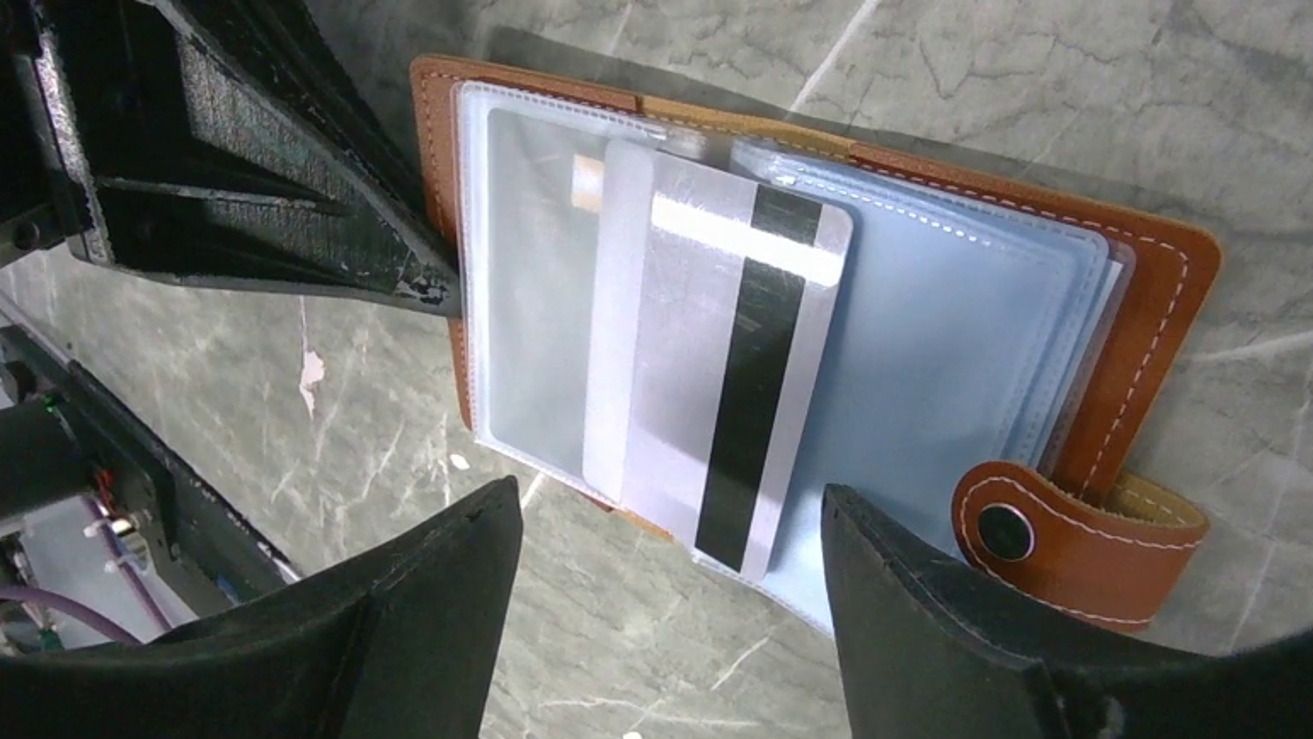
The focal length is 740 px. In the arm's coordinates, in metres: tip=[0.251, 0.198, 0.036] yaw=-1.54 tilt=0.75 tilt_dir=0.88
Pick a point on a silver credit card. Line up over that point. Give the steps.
Silver credit card: pixel (710, 375)
Spot straight below the gripper: (707, 470)
Gap right in the picture ≈ 0.002 m
Gap up in the picture ≈ 0.023 m
Picture right, in the arm's axes = (cos(yaw), sin(yaw)) = (cos(-1.54), sin(-1.54)) = (0.031, -1.000)
Picture up, in the arm's axes = (-sin(yaw), cos(yaw)) = (1.000, 0.031)
Move = gap right · picture right + gap up · picture up = 0.002 · (0.031, -1.000) + 0.023 · (1.000, 0.031) = (0.023, -0.001) m
Goal = tip + move = (0.251, 0.198) + (0.023, -0.001) = (0.274, 0.197) m
Length of the move = √(0.023² + (-0.001)²) = 0.023 m
Already lined up (within 0.02 m)? 0.023 ≥ 0.02, so no
